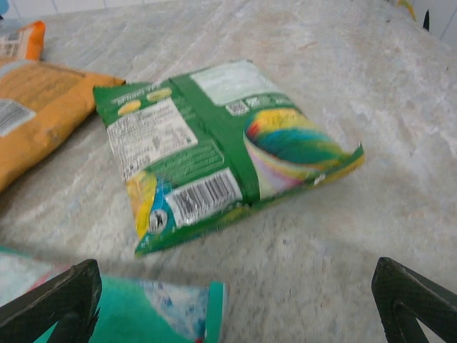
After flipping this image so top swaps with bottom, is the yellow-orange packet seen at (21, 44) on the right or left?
Left

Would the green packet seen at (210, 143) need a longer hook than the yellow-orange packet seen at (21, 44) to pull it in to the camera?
No

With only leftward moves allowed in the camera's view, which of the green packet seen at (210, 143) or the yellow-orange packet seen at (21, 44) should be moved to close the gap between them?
The green packet

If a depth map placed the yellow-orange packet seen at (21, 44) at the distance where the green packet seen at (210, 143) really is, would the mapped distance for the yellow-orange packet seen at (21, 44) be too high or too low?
Too low

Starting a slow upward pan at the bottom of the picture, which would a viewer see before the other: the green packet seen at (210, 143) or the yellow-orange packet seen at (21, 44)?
The green packet

